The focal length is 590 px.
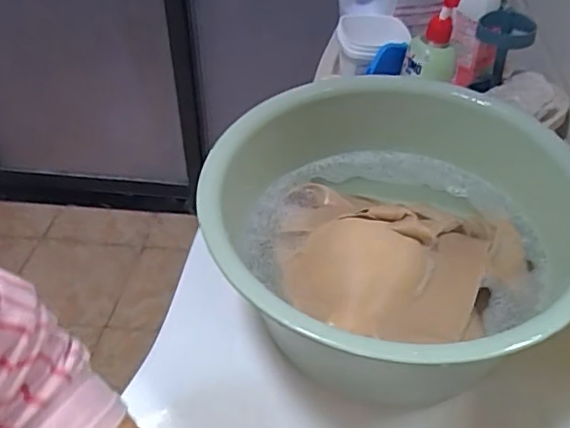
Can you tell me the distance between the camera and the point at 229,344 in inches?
19.44

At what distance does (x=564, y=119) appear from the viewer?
77.8cm

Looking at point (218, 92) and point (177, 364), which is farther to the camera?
point (218, 92)

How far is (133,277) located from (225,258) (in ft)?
4.802

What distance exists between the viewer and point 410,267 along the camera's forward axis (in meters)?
0.473

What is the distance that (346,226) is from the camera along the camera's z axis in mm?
503

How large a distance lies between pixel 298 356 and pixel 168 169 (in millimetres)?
1608

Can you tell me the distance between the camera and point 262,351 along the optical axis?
48.9 cm

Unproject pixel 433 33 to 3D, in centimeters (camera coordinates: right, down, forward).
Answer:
(17.9, -21.8, 69.3)

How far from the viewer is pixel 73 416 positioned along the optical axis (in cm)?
28.6

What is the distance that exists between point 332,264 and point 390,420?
5.05 inches

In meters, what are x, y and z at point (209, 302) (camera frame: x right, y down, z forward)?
(-0.061, 0.073, 0.499)

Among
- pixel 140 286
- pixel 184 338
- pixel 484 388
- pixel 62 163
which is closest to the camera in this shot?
pixel 484 388

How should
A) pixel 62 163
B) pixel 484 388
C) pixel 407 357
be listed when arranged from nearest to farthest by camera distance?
pixel 407 357, pixel 484 388, pixel 62 163

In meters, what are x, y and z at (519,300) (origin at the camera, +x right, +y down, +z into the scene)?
(0.185, 0.068, 0.450)

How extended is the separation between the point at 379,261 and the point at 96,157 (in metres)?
1.747

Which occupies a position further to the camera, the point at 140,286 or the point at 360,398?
the point at 140,286

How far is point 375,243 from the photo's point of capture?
0.486 metres

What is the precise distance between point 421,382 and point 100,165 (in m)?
1.793

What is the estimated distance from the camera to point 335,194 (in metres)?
0.547

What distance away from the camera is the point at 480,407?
44.8 cm

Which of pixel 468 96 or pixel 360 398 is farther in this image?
pixel 468 96

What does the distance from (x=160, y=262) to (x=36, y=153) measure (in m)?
0.644
